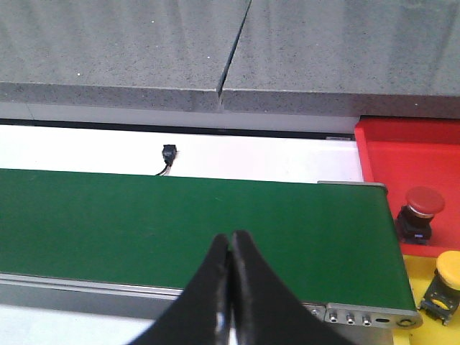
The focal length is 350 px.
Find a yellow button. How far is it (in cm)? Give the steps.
Location: (448, 264)
Edge pixels: (448, 251), (448, 285)
Span in pixels = 285 - 251 = 34 px
True span ≈ 3.3 cm
Depth = focal length × true span / span in pixels = 350 × 3.3 / 34 = 34.0 cm
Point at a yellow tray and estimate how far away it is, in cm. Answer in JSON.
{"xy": [432, 333], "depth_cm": 35.7}
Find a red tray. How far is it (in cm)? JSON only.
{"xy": [406, 154], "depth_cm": 55.1}
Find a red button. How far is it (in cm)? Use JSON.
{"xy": [425, 200], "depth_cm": 38.3}
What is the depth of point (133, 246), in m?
0.373
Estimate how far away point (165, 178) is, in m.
0.443
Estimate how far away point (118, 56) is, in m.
0.655
